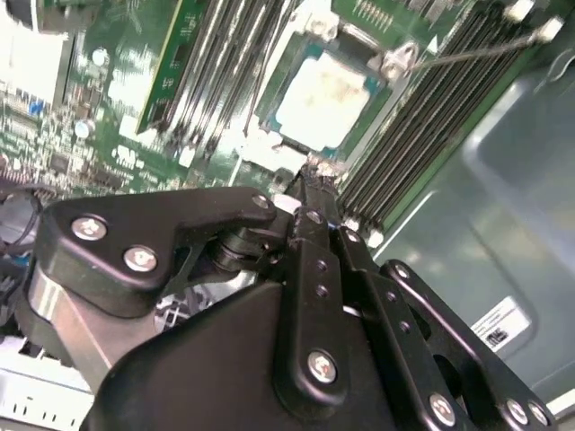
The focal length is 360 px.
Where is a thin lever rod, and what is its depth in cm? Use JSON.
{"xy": [473, 52], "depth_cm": 19.2}
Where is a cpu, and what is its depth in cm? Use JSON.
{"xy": [325, 90], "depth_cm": 19.8}
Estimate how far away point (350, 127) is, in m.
0.21
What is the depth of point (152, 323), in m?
0.07
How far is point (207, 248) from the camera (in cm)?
10.9
